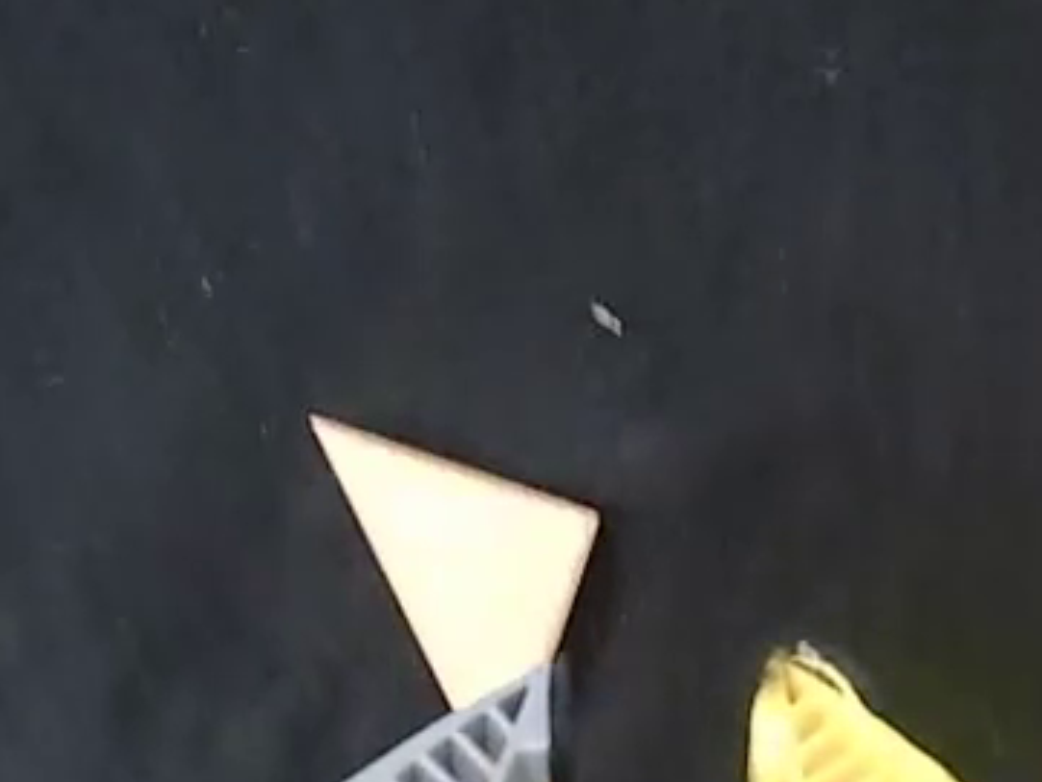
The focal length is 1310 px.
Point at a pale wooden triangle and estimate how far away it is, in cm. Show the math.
Location: (469, 549)
Edge pixels: (378, 565), (533, 488)
Size in pixels = √((533 − 378)² + (565 − 488)²) = 173 px
Real size ≈ 2.0 cm
Depth = focal length × real size / size in pixels = 1310 × 2.0 / 173 = 15.1 cm
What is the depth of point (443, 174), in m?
0.16
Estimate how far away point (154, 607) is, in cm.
15.6
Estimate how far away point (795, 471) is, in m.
0.16
